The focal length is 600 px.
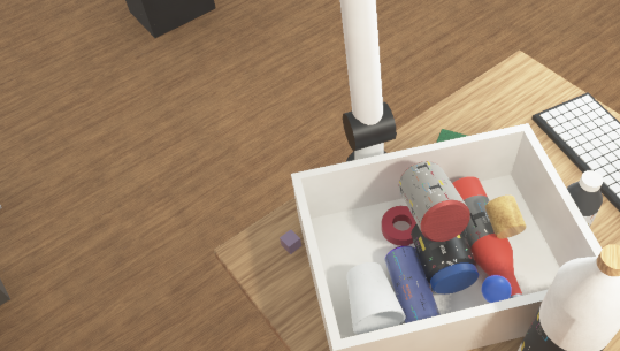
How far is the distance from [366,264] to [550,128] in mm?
473

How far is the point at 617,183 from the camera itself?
1023mm

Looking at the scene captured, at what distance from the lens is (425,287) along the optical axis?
89.8 cm

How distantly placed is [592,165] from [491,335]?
1.293 feet

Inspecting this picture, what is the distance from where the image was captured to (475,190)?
0.984 meters

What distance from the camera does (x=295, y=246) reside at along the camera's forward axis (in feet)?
3.298

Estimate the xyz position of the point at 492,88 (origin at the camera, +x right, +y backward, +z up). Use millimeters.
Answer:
(370, -1208, 176)

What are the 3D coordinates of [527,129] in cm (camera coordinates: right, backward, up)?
(35.7, -97.9, 7.5)

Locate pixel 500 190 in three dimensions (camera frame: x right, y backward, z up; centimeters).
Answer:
(33.7, -105.1, -2.6)

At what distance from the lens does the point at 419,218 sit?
849 mm

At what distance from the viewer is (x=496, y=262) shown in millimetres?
910

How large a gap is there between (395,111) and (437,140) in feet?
3.868

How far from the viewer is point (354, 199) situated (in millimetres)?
1031

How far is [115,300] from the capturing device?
1860mm

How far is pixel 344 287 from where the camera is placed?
963 mm

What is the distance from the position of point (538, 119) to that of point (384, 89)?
122.1cm
